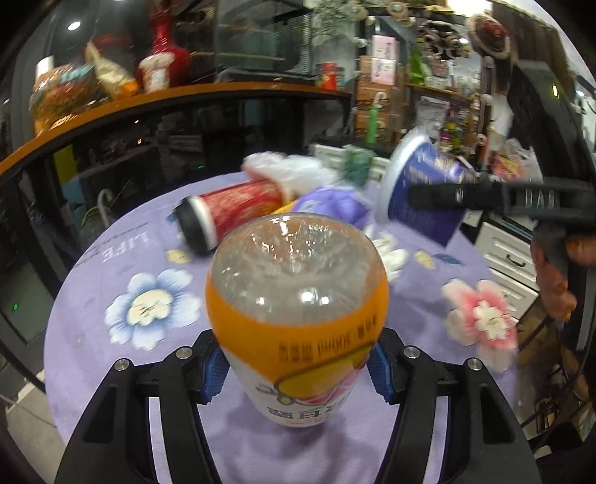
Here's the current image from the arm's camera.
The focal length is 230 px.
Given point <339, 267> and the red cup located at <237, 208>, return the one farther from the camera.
The red cup located at <237, 208>.

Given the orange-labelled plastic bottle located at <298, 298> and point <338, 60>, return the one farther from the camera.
Point <338, 60>.

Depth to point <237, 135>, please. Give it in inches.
58.8 inches.

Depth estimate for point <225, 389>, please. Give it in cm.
16.8 centimetres.

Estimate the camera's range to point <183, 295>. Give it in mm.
256 millimetres.

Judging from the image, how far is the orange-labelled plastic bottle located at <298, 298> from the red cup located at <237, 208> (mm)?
265 millimetres.

